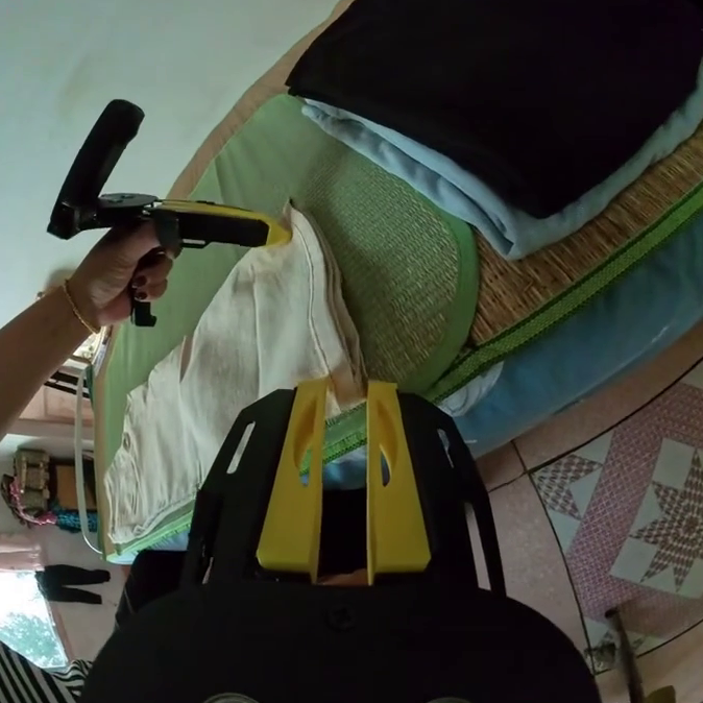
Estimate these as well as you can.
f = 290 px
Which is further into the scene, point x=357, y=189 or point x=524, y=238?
Point x=357, y=189
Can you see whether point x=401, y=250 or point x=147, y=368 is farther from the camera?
Point x=147, y=368
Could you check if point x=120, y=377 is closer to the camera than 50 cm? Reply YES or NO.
NO
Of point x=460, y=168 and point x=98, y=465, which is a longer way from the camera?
Point x=98, y=465
